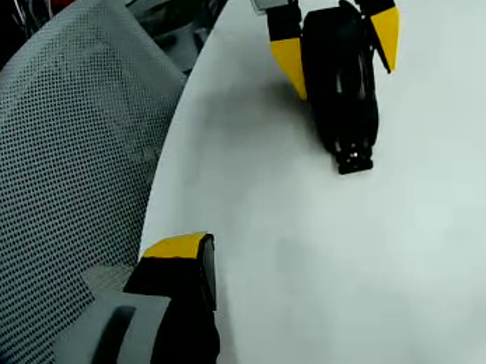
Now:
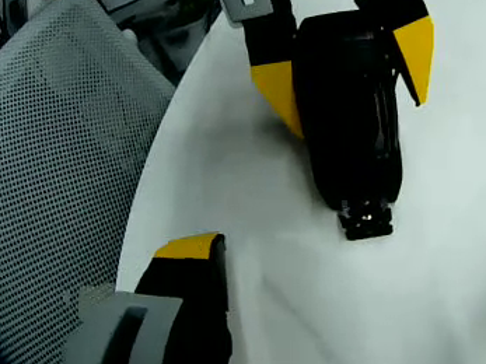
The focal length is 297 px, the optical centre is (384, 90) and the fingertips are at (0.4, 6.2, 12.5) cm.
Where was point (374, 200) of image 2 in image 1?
[358, 142]
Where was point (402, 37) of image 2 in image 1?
[377, 21]
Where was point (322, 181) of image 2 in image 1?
[320, 123]
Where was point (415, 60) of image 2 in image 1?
[386, 38]
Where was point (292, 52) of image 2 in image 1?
[299, 33]
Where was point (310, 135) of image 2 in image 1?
[311, 90]
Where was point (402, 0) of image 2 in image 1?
out of view
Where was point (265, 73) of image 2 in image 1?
[280, 46]
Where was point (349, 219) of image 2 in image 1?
[341, 153]
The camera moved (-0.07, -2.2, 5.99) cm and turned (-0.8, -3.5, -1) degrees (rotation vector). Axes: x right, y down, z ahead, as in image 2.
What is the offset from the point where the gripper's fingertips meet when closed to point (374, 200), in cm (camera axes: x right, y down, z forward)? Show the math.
Match in image 1: (358, 142)
Lens distortion: small
With the camera's turn undone = (358, 142) rotated by (0.8, 3.5, 1) degrees = (375, 137)
Disparity in y = 137 - 200 = -63 px
Pixels from centre = 137 - 90 = 47 px
Depth = (focal length · move down - pixels from centre · move ahead) / disparity = (297 · (-2.2) - 47 · 5.99) / (-63) = (-653.4 - 281.53) / (-63) = -934.93 / (-63) = 14.8 cm
Right of the camera ≈ -0.5 cm
Down from the camera ≈ 5.8 cm
Offset = (right, down, depth) - fingertips = (-0.5, 5.8, 14.8) - (0.4, 6.2, 12.5) = (-0.9, -0.4, 2.3) cm
If I closed now, would that point be between the fingertips? no
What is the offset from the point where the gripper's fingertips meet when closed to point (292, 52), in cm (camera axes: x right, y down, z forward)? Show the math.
Match in image 1: (299, 33)
Lens distortion: small
With the camera's turn undone = (299, 33) rotated by (0.8, 3.5, 1) degrees = (319, 28)
Disparity in x = 319 - 292 = 27 px
Pixels from centre = 319 - 384 = -65 px
Depth = (focal length · move right - pixels from centre · move ahead) / disparity = (297 · (-0.07) - (-65) · 5.99) / 27 = (-20.79 - (-389.35)) / 27 = 368.56 / 27 = 13.7 cm
Right of the camera ≈ -4.4 cm
Down from the camera ≈ -1.8 cm
Offset = (right, down, depth) - fingertips = (-4.4, -1.8, 13.7) - (0.4, 6.2, 12.5) = (-4.8, -8.0, 1.2) cm
If I closed now, would that point be between the fingertips? no
